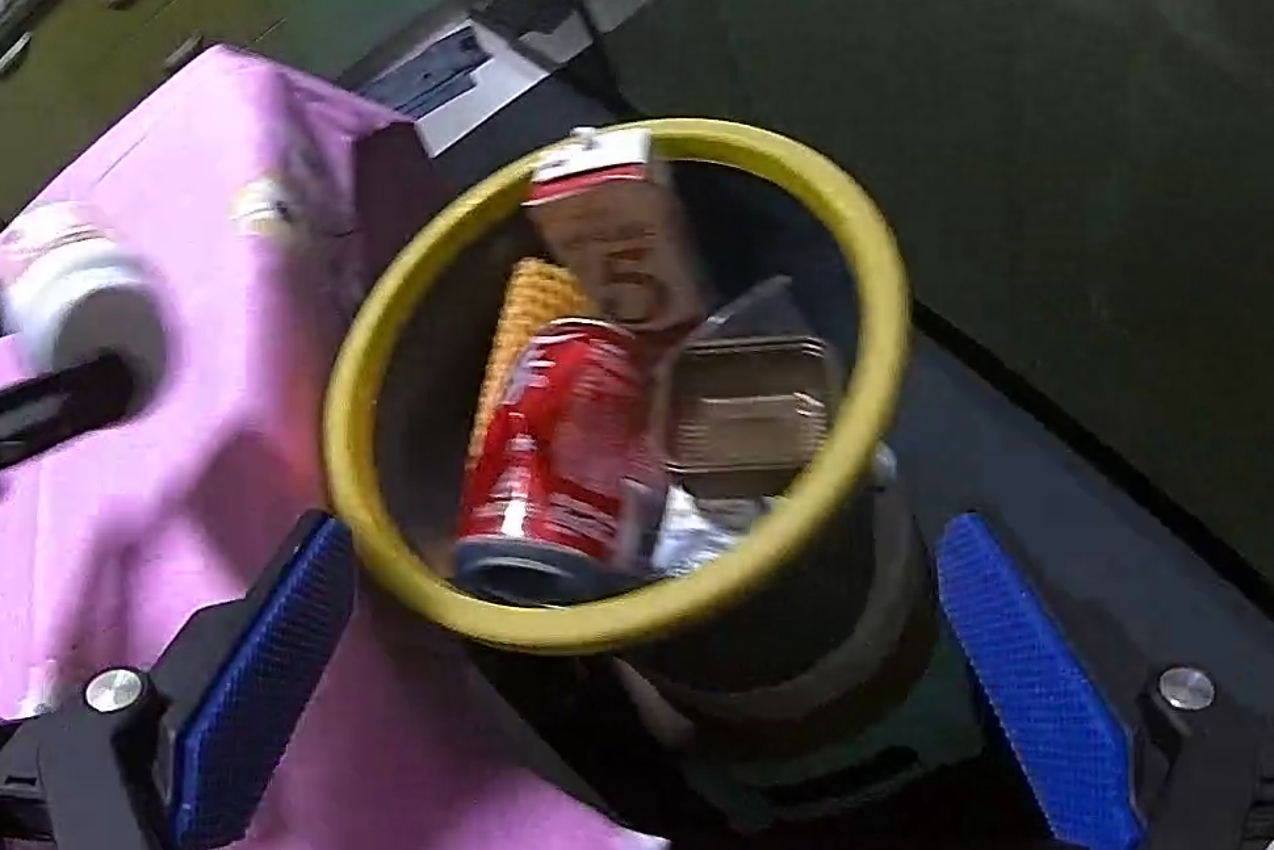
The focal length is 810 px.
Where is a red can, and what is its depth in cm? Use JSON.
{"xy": [561, 495], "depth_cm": 28.9}
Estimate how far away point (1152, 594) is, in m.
0.701
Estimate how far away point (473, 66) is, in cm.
188.1
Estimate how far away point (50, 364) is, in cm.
15.3
